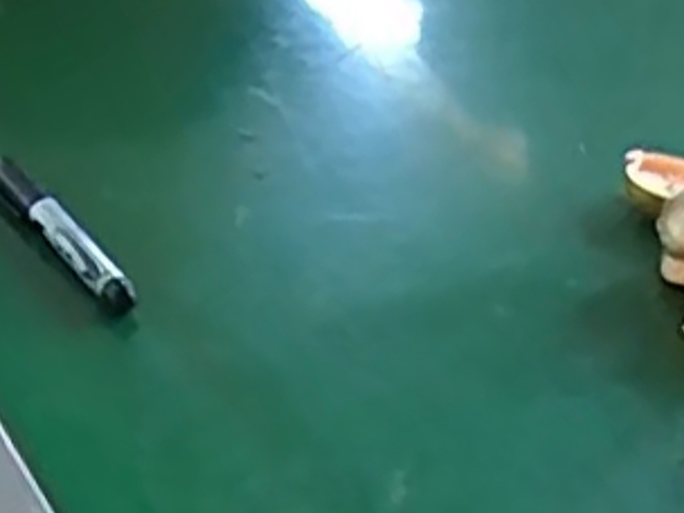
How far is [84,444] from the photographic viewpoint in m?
0.545

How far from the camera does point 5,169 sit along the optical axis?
26.76 inches

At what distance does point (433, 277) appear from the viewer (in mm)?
648

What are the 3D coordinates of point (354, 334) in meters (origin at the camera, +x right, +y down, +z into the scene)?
(0.005, 0.035, 0.601)

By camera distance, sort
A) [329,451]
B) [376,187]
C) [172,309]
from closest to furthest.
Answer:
[329,451] → [172,309] → [376,187]

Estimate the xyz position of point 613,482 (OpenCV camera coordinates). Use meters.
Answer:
(0.110, 0.092, 0.545)

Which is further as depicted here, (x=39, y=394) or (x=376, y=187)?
(x=376, y=187)

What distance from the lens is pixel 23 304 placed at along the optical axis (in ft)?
2.018

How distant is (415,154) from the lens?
75.3cm

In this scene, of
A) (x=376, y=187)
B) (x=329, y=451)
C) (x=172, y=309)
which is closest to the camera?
(x=329, y=451)

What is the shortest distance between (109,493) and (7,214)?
0.658ft

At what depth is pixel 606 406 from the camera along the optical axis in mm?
581

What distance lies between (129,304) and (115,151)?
1.941 feet

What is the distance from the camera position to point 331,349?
0.589 metres

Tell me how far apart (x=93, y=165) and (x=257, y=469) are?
0.656m

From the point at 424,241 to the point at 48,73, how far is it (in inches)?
20.19

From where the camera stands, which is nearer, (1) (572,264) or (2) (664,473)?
(2) (664,473)

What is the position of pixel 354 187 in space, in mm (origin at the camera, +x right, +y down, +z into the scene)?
(7, -37, 716)

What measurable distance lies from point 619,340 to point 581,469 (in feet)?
0.302

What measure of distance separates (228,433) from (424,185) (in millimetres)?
234

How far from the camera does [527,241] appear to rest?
676mm

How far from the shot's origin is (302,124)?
30.13 inches

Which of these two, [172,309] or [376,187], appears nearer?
[172,309]
